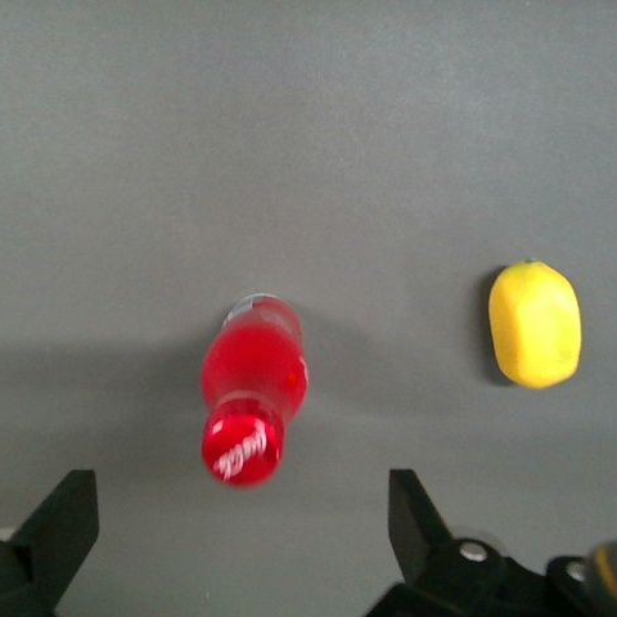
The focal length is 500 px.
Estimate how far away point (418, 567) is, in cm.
10.6
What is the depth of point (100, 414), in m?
0.36
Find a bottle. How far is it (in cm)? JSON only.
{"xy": [252, 379], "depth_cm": 19.5}
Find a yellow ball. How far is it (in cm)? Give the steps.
Location: (535, 324)
Opposite edges: (524, 261), (547, 387)
Size in the image = sqrt((547 - 524)^2 + (387 - 261)^2) = 128 px
Physical size: about 8.1 cm
Depth = focal length * physical size / size in the image = 500 * 8.1 / 128 = 31.6 cm
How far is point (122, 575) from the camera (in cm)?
38.0
